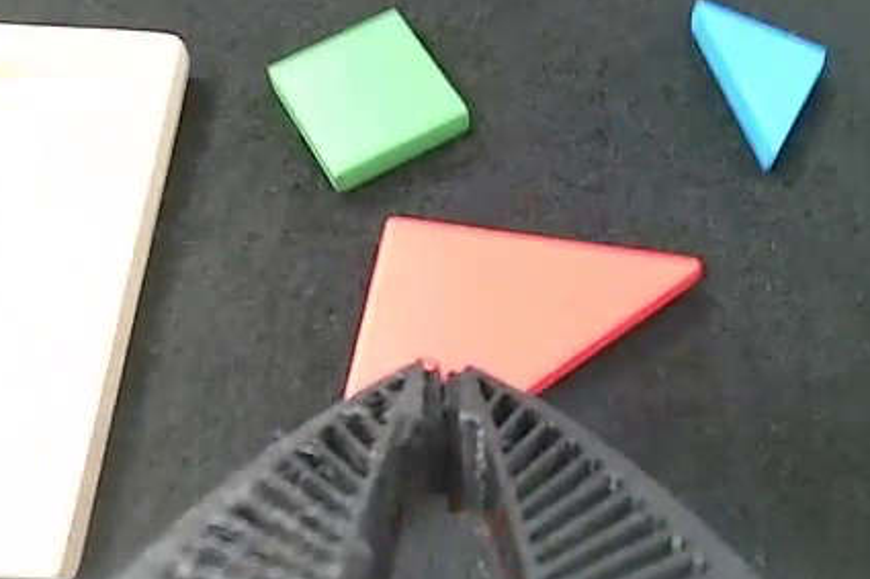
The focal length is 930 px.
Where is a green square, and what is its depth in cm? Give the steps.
Location: (367, 97)
Endpoints: (300, 132), (434, 65)
Apparent size = sqrt((434 - 300)^2 + (132 - 65)^2) = 150 px
True size: about 3.4 cm
Distance = focal length * true size / apparent size = 930 * 3.4 / 150 = 21.1 cm
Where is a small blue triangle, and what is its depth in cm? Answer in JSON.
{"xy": [766, 68], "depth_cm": 21.3}
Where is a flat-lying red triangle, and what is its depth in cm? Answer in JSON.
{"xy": [512, 303], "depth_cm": 19.4}
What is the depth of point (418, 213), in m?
0.205
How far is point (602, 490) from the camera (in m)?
0.099
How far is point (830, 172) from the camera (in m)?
0.208
